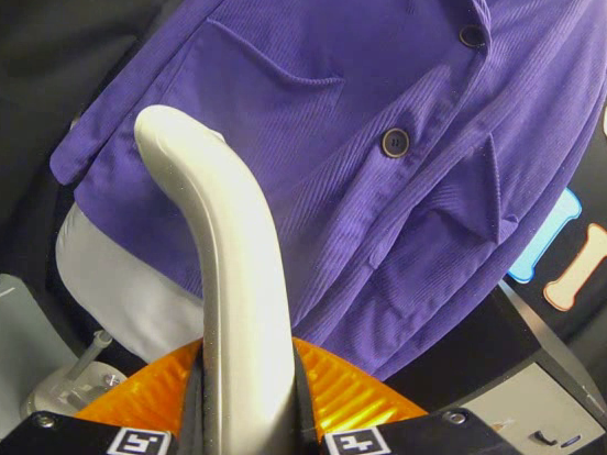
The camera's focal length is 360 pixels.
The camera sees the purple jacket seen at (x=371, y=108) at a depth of 23.0 cm.
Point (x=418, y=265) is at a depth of 25.1 cm.
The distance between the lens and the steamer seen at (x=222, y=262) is 12.2 cm.
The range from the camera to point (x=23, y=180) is 66.4 cm.
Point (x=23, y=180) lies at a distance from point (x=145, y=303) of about 69.3 cm.
